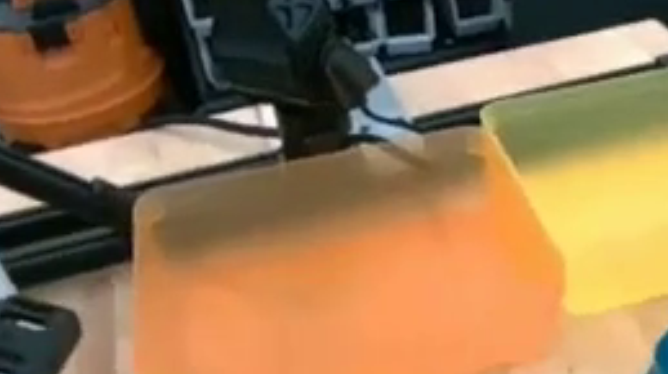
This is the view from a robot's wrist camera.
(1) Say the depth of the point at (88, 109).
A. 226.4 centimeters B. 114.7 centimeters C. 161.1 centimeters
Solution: A.
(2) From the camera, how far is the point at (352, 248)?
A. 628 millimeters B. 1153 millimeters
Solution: A.
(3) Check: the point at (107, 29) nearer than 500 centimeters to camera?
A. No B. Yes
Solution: B.
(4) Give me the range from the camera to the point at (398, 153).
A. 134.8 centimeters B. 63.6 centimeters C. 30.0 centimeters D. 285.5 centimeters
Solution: B.
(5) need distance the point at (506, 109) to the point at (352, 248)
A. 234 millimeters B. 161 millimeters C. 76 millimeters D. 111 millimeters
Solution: B.
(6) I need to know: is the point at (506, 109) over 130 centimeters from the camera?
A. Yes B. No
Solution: B.
